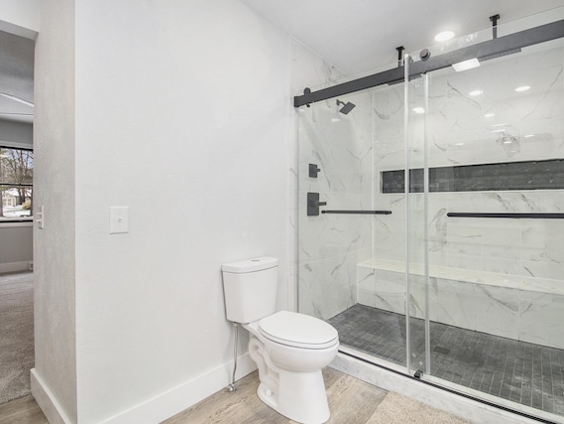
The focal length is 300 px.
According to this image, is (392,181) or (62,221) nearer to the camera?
(62,221)

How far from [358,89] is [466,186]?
146 centimetres

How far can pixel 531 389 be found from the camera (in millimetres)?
1724

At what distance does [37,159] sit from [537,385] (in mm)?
3229

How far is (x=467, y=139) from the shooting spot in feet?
9.12

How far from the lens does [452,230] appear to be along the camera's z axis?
9.24ft

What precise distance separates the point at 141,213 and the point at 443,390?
75.4 inches

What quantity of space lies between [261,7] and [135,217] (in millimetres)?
1661

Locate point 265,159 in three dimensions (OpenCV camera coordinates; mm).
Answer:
(-123, -383, 2200)

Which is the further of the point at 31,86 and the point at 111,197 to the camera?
the point at 31,86

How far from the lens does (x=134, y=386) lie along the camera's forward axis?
1.52 m

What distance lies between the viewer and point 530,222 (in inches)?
99.4

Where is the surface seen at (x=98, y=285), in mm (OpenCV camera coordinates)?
(-842, 337, 1392)

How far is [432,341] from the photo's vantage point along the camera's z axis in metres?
2.09

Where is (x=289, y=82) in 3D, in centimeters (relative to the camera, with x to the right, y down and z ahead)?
(6, -104, 244)

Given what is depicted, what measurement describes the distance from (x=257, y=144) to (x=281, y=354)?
1359 millimetres

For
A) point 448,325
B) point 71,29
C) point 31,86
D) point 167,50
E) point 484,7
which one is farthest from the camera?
point 31,86

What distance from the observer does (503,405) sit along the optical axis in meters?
1.54

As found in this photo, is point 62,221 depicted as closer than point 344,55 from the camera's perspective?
Yes

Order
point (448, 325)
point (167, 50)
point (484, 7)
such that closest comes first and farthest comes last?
point (167, 50) < point (484, 7) < point (448, 325)

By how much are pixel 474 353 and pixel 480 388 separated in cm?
49

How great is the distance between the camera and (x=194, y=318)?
1771 mm

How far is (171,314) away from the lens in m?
1.66
